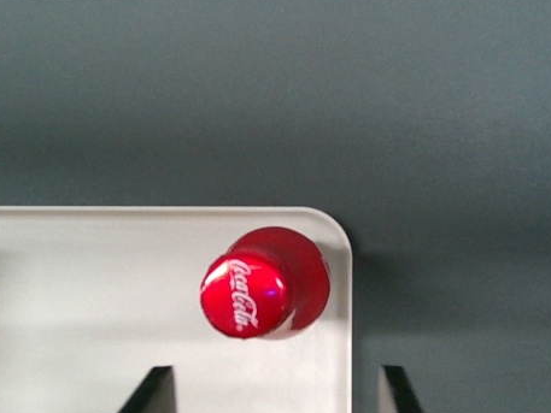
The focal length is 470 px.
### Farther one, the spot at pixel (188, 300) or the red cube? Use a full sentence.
I'd need a view that shows the red cube, and this one doesn't.

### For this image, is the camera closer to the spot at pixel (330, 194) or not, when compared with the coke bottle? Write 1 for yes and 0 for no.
0

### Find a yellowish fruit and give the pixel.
I can't see the yellowish fruit here.

